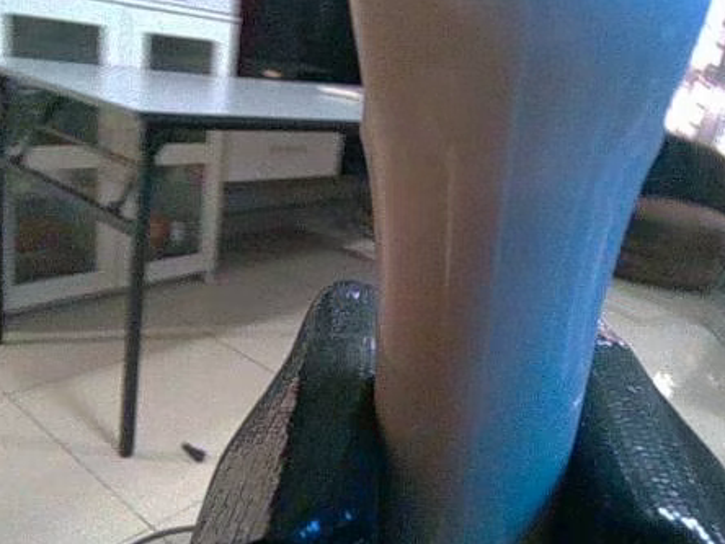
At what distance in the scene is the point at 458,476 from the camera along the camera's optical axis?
0.06 meters

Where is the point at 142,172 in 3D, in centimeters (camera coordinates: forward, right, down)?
(105.4, -34.1, -15.5)

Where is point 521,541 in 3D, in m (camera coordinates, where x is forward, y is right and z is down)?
(0.065, 0.015, 0.026)

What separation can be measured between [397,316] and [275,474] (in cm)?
1.7

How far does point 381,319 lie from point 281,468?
16 millimetres

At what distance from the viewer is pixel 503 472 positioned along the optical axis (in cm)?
6.0

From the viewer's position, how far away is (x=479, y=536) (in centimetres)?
6.4

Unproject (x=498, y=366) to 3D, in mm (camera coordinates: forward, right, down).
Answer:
(56, 11, 8)

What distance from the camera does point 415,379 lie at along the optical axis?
6.0 cm

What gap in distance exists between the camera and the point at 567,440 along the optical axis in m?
0.06

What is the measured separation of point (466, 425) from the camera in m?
0.06

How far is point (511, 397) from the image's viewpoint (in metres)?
0.06

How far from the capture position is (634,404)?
0.07 metres

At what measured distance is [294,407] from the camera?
66 millimetres
